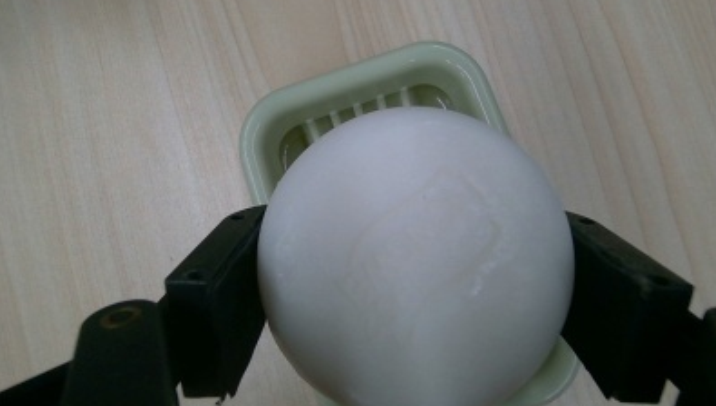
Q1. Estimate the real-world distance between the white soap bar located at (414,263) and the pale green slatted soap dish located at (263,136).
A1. 79 mm

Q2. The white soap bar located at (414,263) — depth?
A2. 68 mm

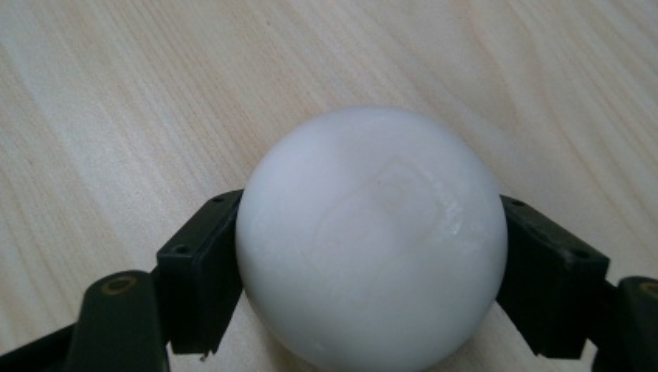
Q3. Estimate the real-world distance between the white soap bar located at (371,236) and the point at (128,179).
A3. 90 mm

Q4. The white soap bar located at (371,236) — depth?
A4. 67 mm

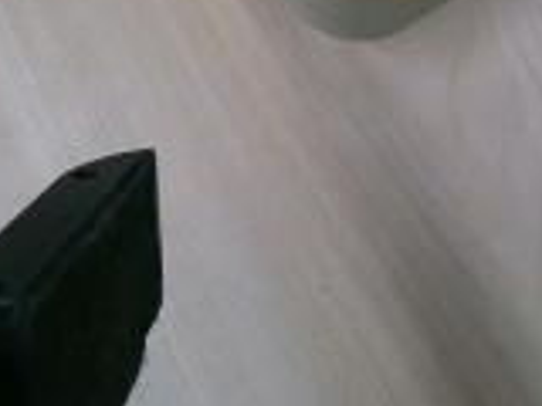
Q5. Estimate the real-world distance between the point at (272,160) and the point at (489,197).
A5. 54 mm

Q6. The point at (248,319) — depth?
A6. 184 mm

